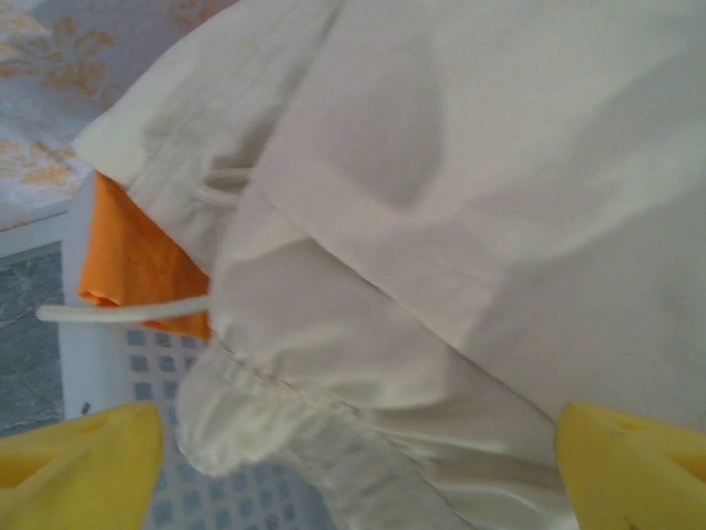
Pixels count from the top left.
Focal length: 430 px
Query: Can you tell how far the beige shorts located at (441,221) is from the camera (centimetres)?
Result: 12.7 cm
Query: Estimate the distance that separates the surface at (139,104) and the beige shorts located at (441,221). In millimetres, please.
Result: 110 mm
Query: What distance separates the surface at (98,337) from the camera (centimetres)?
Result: 15.0 cm
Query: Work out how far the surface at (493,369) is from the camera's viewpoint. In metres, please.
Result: 0.125 m
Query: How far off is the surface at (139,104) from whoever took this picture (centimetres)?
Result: 14.6 cm
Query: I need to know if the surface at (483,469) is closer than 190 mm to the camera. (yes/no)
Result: yes
